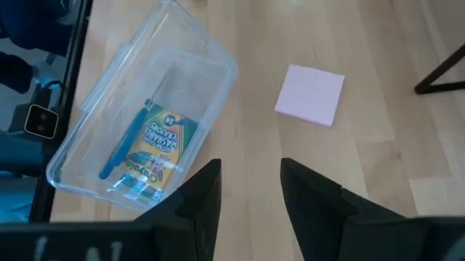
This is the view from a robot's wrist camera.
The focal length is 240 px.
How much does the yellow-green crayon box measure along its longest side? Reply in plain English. I make the yellow-green crayon box about 11.1 cm.
